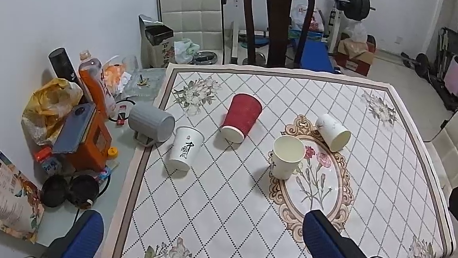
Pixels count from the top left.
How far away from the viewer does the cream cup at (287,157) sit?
19 in
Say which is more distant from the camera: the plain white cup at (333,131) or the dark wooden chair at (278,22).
the dark wooden chair
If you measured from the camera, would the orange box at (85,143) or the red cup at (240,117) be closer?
the orange box
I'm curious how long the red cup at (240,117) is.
5 in
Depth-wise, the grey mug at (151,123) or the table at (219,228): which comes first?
the table
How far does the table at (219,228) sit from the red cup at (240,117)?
11 in
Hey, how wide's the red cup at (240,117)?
3 in
